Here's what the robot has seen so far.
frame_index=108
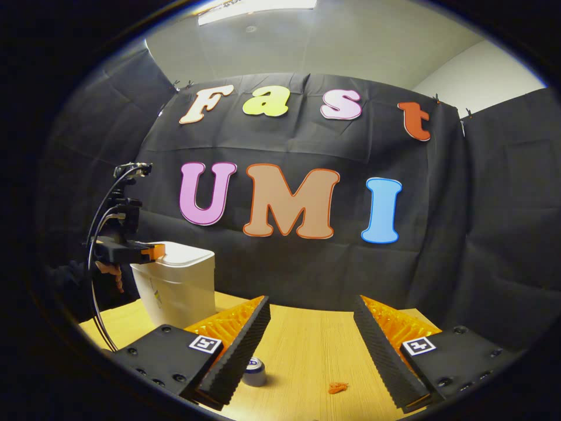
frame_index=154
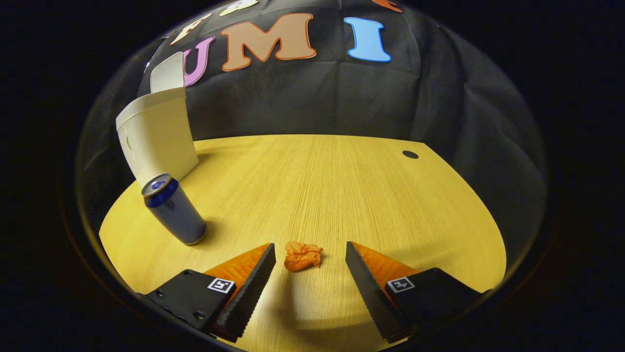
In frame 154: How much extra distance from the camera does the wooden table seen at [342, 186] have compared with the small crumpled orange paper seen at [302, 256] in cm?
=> roughly 13.7 centimetres
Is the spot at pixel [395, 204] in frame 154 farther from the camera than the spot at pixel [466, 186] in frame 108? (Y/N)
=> N
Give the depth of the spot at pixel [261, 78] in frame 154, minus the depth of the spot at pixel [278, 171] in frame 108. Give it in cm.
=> -29.1 centimetres
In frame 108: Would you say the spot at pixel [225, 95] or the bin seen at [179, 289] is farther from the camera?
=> the spot at pixel [225, 95]
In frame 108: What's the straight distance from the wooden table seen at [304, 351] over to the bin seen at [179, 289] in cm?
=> roughly 38.1 centimetres
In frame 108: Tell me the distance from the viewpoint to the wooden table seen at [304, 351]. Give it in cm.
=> roughly 39.5 centimetres
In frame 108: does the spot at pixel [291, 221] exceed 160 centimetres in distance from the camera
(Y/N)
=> N
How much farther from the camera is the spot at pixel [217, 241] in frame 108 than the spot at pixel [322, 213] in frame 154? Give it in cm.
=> 53.5 centimetres
